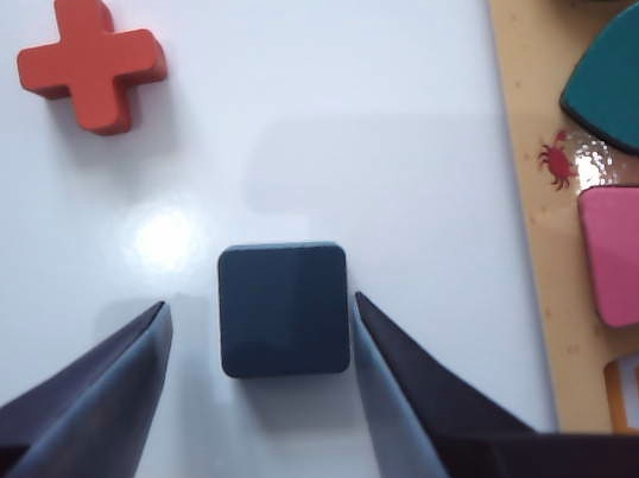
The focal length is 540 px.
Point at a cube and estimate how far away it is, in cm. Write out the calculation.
Pixel: (283, 308)
Opposite edges: (282, 243), (287, 376)
Size in the image = √((287 − 282)² + (376 − 243)²) = 133 px
Physical size ≈ 3.6 cm
Depth = focal length × physical size / size in the image = 540 × 3.6 / 133 = 14.6 cm
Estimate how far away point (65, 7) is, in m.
0.143
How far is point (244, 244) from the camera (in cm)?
15.8
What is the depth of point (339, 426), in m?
0.158
